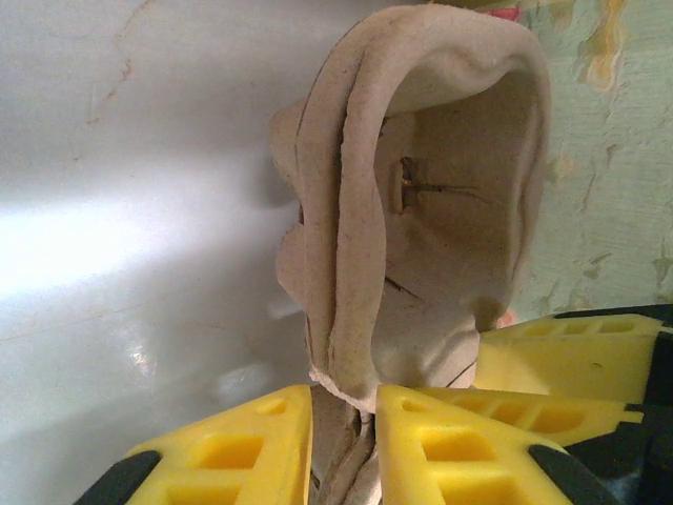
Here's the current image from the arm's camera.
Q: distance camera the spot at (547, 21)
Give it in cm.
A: About 15.1 centimeters.
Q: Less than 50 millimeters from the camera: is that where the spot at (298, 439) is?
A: no
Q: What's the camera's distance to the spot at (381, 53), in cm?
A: The camera is 7.1 centimeters from the spot at (381, 53).
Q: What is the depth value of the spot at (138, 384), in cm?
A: 15.3 centimeters, roughly.
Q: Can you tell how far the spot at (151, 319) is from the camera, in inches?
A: 5.9 inches or so.
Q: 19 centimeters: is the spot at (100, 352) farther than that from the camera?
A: no
